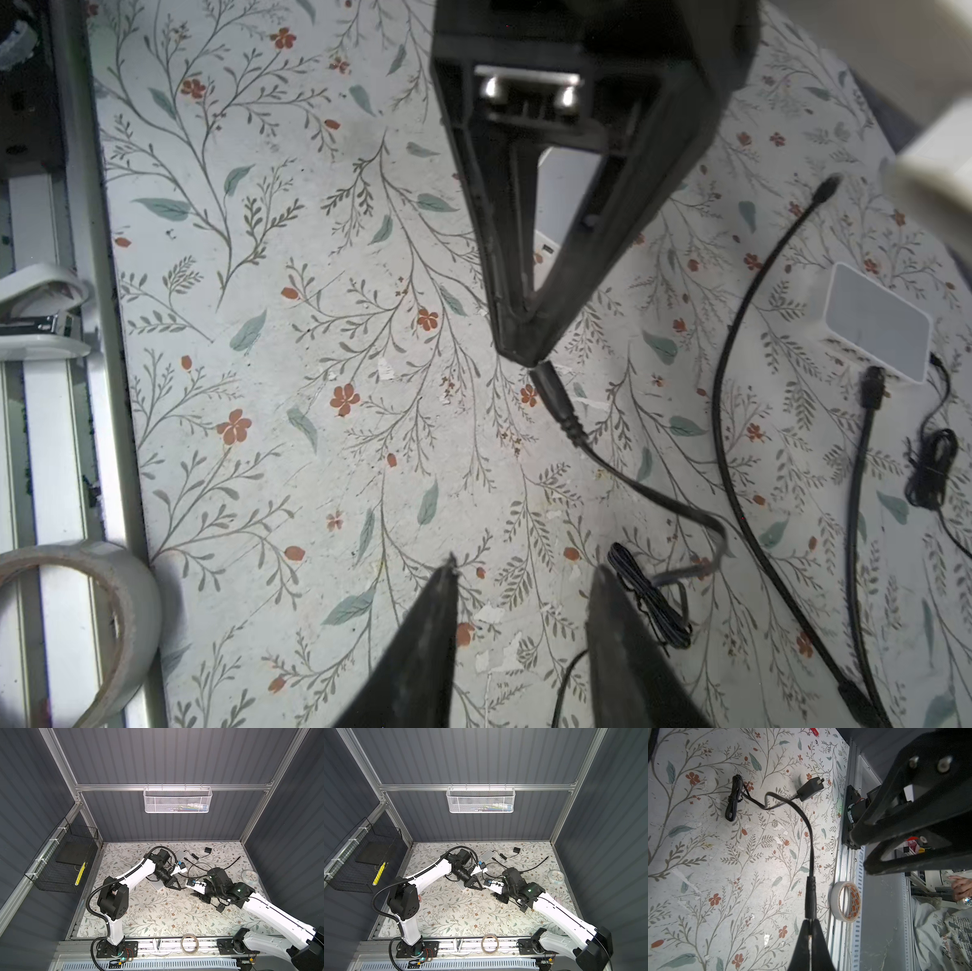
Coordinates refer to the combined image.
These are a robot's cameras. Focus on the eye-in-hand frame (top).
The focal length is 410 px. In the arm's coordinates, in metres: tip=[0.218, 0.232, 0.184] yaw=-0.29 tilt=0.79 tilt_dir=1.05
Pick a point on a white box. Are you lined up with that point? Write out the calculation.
White box: pixel (877, 328)
Spot straight below the gripper: (458, 524)
Error right in the picture ≈ 0.344 m
Error up in the picture ≈ 0.138 m
Picture right, in the arm's axes = (cos(yaw), sin(yaw)) = (cos(-0.29), sin(-0.29)) = (0.958, -0.286)
Picture up, in the arm's axes = (-sin(yaw), cos(yaw)) = (0.286, 0.958)
Move = error right × picture right + error up × picture up = 0.344 × (0.958, -0.286) + 0.138 × (0.286, 0.958) = (0.369, 0.034) m
Target = tip + move = (0.218, 0.232) + (0.369, 0.034) = (0.587, 0.266) m
Length of the move = √(0.369² + 0.034²) = 0.371 m
Lined up (within 0.02 m)? 0.371 ≥ 0.02, so no
